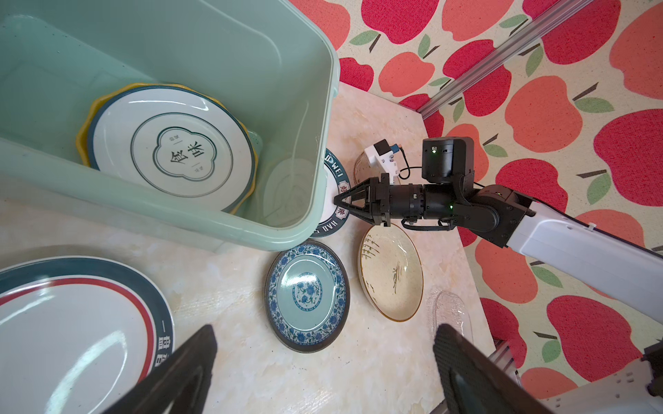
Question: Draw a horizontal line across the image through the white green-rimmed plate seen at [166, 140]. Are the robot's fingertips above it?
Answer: No.

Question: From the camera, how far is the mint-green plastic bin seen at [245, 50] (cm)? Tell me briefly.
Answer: Close to 29.3 cm.

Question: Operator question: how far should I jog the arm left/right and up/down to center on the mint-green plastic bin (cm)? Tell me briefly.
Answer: It needs 9.8 cm left and 11.7 cm up.

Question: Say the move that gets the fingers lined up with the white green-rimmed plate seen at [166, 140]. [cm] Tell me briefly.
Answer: Shift it 20.6 cm left and 2.0 cm up.

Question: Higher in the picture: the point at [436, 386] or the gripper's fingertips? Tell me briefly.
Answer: The gripper's fingertips are higher in the picture.

